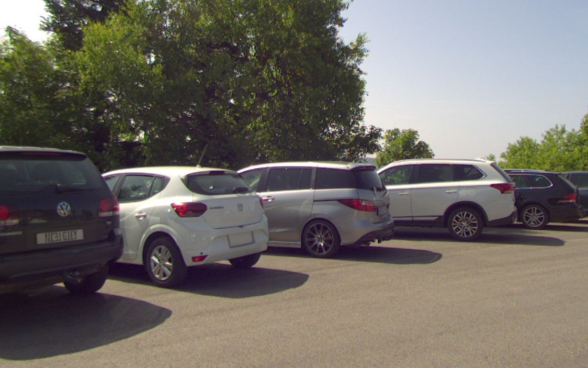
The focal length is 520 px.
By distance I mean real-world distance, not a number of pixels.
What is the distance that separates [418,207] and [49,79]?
361 inches

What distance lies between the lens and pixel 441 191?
10.9 metres

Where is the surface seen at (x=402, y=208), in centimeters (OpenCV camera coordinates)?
(233, 50, 1121)

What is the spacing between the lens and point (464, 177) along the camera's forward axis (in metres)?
10.8

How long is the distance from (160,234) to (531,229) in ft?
31.4

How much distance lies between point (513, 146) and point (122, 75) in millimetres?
19597

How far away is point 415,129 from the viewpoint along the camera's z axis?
2799 cm

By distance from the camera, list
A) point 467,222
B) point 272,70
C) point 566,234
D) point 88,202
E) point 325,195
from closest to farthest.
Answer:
point 88,202 < point 325,195 < point 467,222 < point 566,234 < point 272,70

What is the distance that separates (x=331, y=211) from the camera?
858 centimetres

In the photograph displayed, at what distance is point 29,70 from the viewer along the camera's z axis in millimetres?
11551

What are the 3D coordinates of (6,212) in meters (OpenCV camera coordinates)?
(-2.64, 0.25, 4.75)

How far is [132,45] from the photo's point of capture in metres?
13.4

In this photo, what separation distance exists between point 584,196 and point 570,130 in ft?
39.3

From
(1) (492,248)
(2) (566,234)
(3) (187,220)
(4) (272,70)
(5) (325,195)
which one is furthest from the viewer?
(4) (272,70)

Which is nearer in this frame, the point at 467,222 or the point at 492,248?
the point at 492,248

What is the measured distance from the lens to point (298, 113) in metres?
16.8

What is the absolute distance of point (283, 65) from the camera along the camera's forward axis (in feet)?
54.6

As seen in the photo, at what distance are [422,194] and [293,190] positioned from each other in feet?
11.1

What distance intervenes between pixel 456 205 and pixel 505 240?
3.74 ft

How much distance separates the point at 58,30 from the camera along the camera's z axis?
1457 cm

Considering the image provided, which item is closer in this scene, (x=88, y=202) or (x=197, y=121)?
(x=88, y=202)

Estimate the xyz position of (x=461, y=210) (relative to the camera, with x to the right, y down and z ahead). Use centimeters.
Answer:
(343, 51, 1073)

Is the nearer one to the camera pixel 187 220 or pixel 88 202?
pixel 88 202
